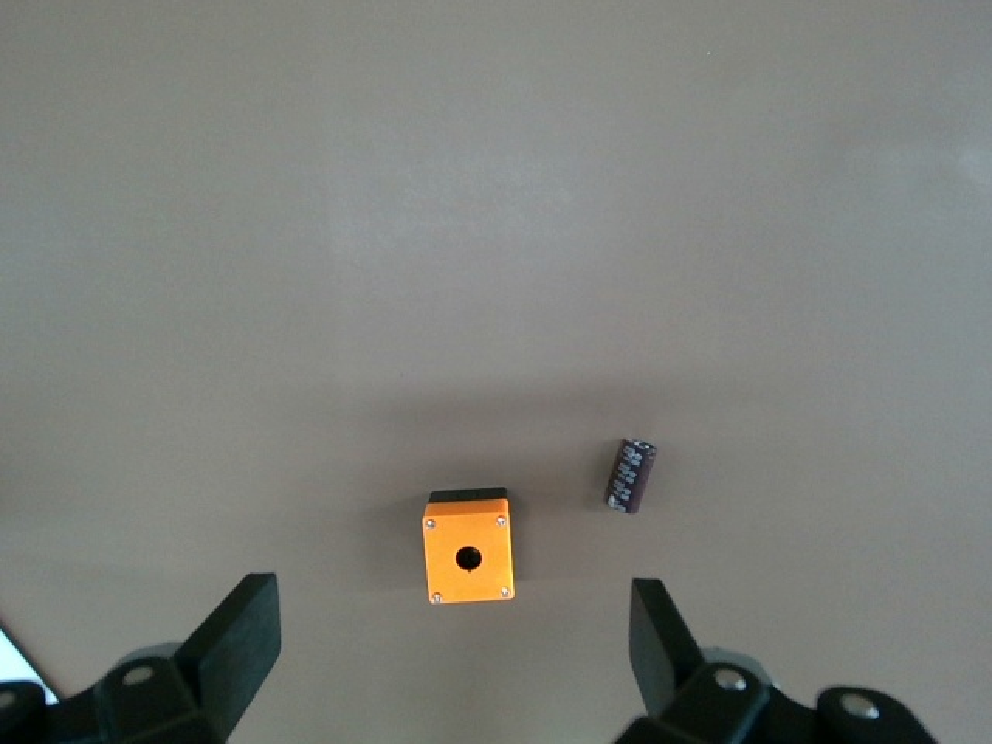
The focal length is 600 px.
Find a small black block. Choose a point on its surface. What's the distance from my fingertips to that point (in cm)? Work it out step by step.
Where the fingertips would meet: pixel (460, 592), depth ≈ 16.4 cm
Small black block: pixel (630, 473), depth ≈ 52.5 cm
Forward = object depth - fingertip depth = 52.5 - 16.4 = 36.1 cm
Right of the fingertips ≈ 12.5 cm
Down from the fingertips ≈ 2.7 cm
Straight-line distance = √(forward² + right² + down²) = √(36.1² + 12.5² + 2.7²) = 38.3 cm
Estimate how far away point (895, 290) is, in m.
0.528
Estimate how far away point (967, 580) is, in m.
0.573
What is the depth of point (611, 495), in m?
0.539
